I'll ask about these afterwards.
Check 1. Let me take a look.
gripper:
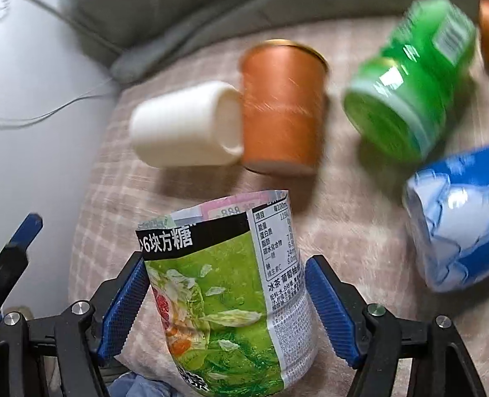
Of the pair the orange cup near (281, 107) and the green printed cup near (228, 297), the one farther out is the orange cup.
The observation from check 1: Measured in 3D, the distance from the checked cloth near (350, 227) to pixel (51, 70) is 54.8 cm.
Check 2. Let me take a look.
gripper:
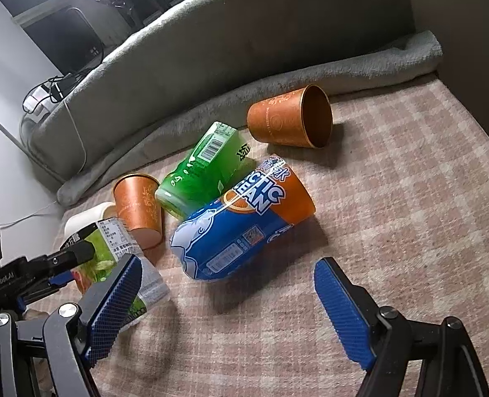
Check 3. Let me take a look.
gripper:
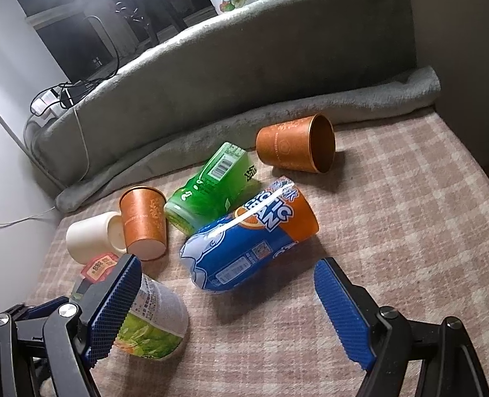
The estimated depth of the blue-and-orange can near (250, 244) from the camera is 22.0 cm.
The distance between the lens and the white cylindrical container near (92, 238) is 31.7 cm.
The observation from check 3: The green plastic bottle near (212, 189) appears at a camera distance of 29.3 cm.
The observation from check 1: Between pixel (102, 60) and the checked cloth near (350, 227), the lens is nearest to the checked cloth near (350, 227).
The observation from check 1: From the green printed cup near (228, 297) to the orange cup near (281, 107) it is 11.7 cm.
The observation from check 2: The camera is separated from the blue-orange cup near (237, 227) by 20.7 cm.
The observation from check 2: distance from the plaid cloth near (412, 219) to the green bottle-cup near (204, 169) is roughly 21.6 cm
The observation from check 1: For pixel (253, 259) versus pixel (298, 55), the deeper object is pixel (298, 55).
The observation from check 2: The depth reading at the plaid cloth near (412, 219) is 18.8 cm.
